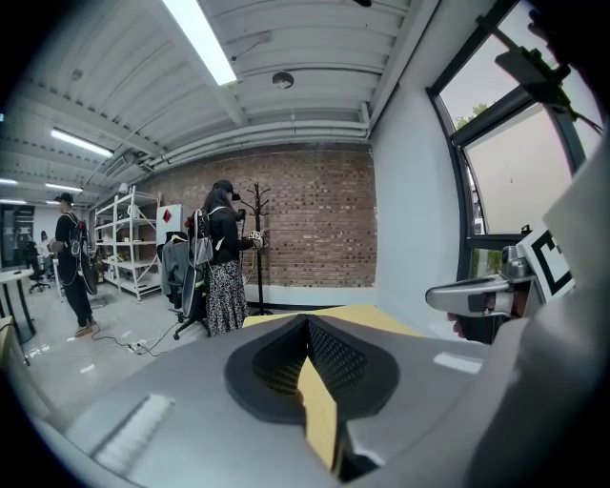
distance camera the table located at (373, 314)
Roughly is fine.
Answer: 0.6 m
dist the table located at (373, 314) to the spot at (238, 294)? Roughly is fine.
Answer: 1.0 m
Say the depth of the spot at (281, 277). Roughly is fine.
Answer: 2.0 m
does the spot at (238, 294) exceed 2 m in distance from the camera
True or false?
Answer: False
